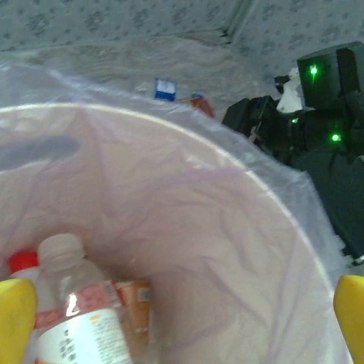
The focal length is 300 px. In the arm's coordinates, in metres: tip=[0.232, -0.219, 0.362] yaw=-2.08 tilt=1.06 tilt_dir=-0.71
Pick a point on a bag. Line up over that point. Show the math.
Bag: at (199, 205)
Spot straight below the gripper: (110, 341)
Error right in the picture ≈ 0.049 m
Error up in the picture ≈ 0.093 m
Picture right, in the arm's axes = (cos(yaw), sin(yaw)) = (cos(-2.08), sin(-2.08)) = (-0.487, -0.873)
Picture up, in the arm's axes = (-sin(yaw), cos(yaw)) = (0.873, -0.487)
Move = error right × picture right + error up × picture up = 0.049 × (-0.487, -0.873) + 0.093 × (0.873, -0.487) = (0.057, -0.088) m
New position = tip + move = (0.232, -0.219) + (0.057, -0.088) = (0.289, -0.307) m
Distance to move = √(0.057² + (-0.088)²) = 0.105 m
Already lined up (within 0.02 m)? 0.105 ≥ 0.02, so no
